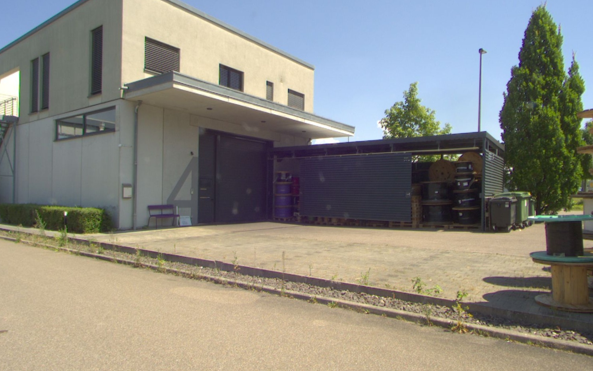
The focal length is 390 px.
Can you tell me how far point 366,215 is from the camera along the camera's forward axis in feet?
56.2

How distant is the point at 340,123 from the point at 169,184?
9626 mm

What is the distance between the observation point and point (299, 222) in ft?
66.2

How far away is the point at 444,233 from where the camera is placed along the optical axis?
1436 centimetres

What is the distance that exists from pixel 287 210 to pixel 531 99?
1231cm

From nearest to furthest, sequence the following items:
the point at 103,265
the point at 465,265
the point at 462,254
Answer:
the point at 465,265, the point at 103,265, the point at 462,254

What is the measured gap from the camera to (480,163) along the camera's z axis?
52.4 feet

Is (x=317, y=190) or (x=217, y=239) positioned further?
(x=317, y=190)

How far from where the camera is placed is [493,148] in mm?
16949

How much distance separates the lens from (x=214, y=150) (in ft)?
60.3

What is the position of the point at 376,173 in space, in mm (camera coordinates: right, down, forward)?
(3439, -503, 16959)

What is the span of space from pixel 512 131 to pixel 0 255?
20.3 metres

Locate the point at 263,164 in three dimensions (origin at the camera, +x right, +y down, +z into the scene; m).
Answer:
(-1.81, -1.08, 21.31)

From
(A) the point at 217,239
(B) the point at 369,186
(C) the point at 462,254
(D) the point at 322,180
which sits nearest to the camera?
(C) the point at 462,254

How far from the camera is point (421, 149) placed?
700 inches

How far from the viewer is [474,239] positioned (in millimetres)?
12298

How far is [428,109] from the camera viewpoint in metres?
24.5

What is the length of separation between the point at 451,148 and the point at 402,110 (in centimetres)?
842

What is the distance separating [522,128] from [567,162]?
7.55ft

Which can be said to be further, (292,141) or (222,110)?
(292,141)

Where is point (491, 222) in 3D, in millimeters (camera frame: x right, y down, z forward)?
(7059, 1306, 14262)

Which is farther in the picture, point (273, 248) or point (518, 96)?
point (518, 96)

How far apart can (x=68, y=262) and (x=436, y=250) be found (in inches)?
353
